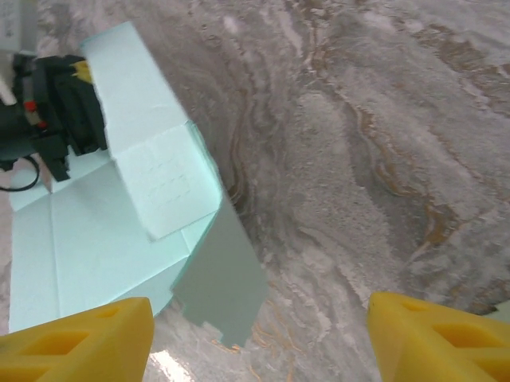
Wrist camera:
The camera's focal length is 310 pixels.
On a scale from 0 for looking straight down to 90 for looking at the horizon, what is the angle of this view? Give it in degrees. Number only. 27
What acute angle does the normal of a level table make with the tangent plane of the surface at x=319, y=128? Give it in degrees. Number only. 90
